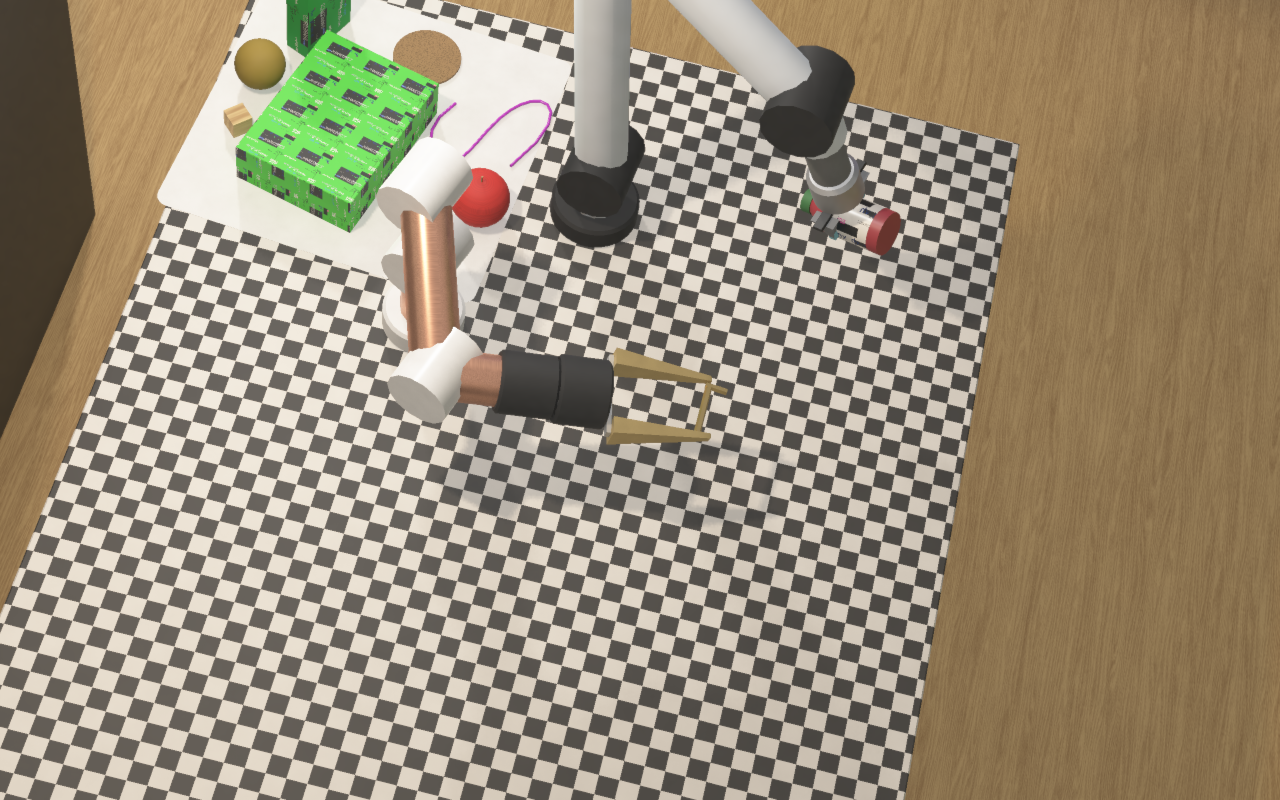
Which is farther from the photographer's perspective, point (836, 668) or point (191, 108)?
point (191, 108)

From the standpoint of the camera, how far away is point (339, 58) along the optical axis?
3.171m

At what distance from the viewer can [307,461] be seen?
293.7 cm

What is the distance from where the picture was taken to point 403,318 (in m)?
3.015

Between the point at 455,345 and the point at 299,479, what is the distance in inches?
11.69

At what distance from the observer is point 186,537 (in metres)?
2.868

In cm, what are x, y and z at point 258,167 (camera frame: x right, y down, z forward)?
(-48.1, -29.3, 309.3)

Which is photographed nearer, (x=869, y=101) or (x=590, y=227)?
(x=590, y=227)

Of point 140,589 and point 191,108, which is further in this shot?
point 191,108

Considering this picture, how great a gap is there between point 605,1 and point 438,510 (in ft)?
2.080

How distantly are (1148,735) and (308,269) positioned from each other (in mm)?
1507

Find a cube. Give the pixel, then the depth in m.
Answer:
(237, 120), 3.148 m

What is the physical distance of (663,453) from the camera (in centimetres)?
300.0

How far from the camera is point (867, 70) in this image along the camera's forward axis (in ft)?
14.174

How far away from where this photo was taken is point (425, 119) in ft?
10.460

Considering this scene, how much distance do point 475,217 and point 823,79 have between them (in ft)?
1.810

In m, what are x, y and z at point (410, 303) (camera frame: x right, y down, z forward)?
(-0.260, -0.110, 2.782)

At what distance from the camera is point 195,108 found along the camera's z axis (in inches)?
161.88
